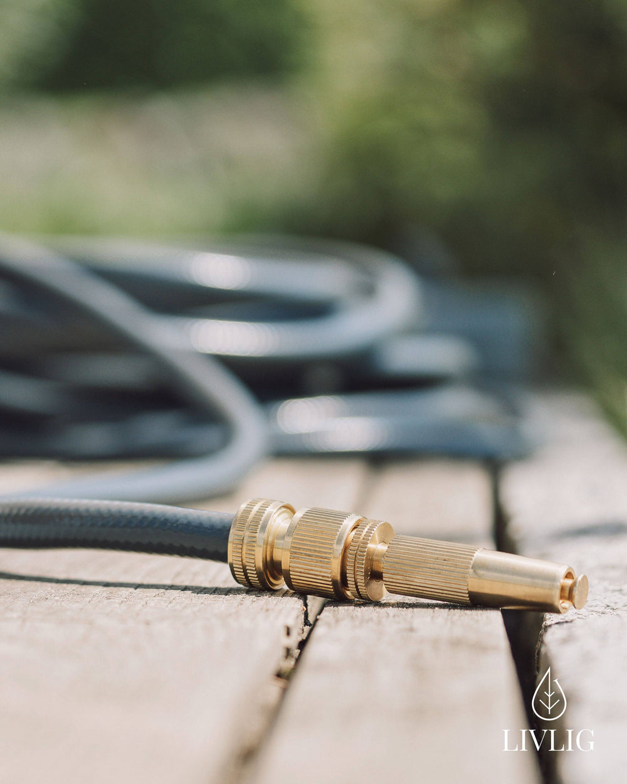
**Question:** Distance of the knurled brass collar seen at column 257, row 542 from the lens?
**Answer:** Somewhere near 17.7 in.

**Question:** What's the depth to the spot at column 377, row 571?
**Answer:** Roughly 17.5 in.

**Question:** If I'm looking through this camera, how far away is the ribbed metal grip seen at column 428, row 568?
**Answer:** The depth is 17.3 in.

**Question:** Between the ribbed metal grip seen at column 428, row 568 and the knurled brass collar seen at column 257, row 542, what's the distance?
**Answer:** I'd say 2.6 in.

